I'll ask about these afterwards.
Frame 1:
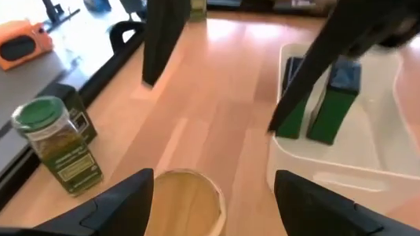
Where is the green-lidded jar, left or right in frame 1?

left

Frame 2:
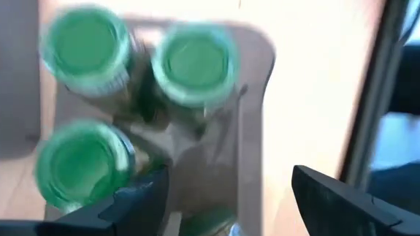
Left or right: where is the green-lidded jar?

left

